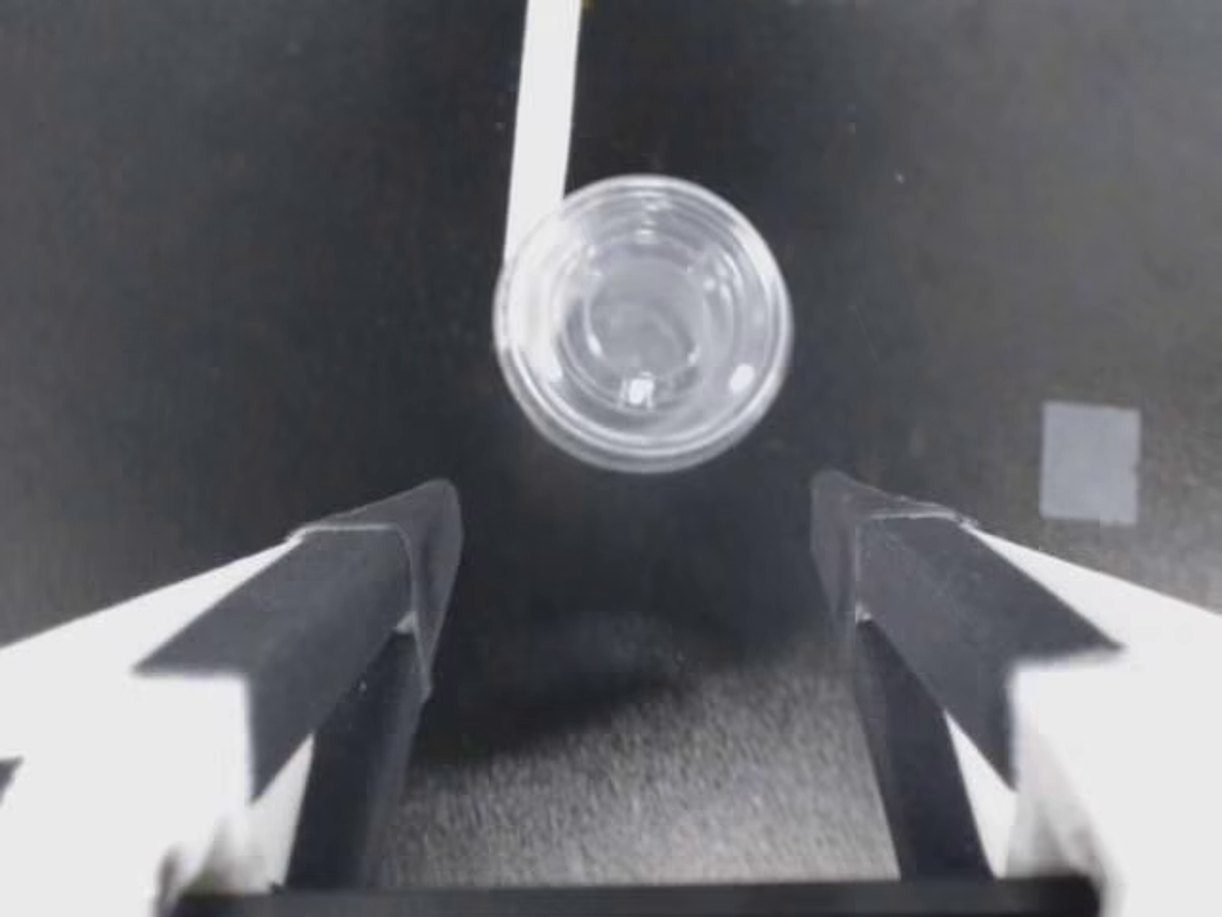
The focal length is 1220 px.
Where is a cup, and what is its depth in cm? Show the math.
Pixel: (644, 323)
Edge pixels: (547, 214), (739, 439)
Size in pixels = √((739 − 547)² + (439 − 214)²) = 296 px
Physical size ≈ 5.2 cm
Depth = focal length × physical size ÷ size in pixels = 1220 × 5.2 ÷ 296 = 21.4 cm
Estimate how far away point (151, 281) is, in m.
0.21
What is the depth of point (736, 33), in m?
0.23
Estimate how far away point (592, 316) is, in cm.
21.3
